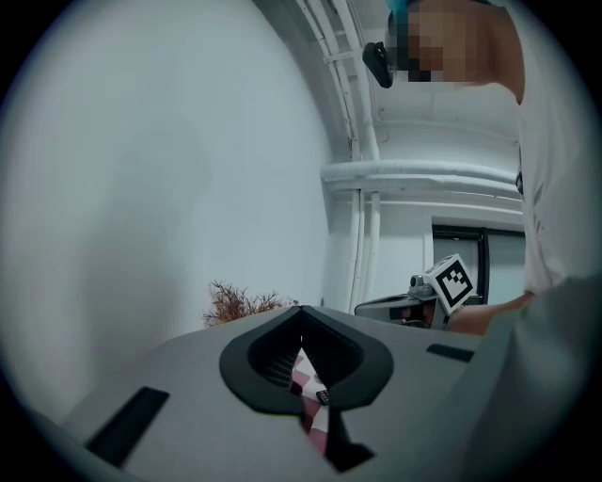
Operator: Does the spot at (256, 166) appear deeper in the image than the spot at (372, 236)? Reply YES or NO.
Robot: NO
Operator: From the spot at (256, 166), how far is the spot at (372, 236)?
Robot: 44.8 inches
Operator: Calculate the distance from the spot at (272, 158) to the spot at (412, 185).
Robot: 49.2 inches
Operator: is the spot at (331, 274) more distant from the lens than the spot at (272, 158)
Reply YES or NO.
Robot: YES
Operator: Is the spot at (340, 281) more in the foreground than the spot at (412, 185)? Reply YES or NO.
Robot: NO
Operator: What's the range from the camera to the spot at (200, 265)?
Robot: 14.8 inches
